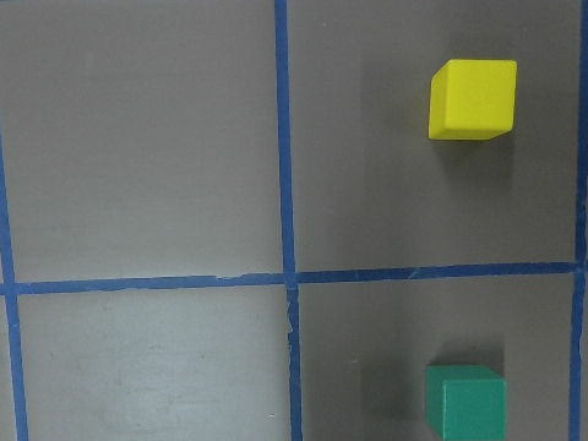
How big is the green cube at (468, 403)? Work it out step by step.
True size ≈ 6.4 cm
Endpoints: (425, 403), (506, 403)
Size in pixels = 506 - 425 = 81 px
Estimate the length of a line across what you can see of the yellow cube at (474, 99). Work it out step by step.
True size ≈ 5.9 cm
Endpoints: (432, 98), (514, 100)
Size in pixels = sqrt((514 - 432)^2 + (100 - 98)^2) = 82 px
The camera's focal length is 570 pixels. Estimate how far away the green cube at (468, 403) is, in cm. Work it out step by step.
Distance = focal length * true size / size in pixels = 570 * 6.4 / 81 = 45.0 cm
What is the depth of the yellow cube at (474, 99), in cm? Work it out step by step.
Distance = focal length * true size / size in pixels = 570 * 5.9 / 82 = 41.0 cm
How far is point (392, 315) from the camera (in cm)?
48.3
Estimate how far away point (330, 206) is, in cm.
47.3
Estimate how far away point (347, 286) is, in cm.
48.1
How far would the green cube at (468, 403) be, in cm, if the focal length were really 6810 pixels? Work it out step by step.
Distance = focal length * true size / size in pixels = 6810 * 6.4 / 81 = 538.1 cm
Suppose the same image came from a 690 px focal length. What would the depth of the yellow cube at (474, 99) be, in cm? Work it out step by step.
Distance = focal length * true size / size in pixels = 690 * 5.9 / 82 = 49.6 cm
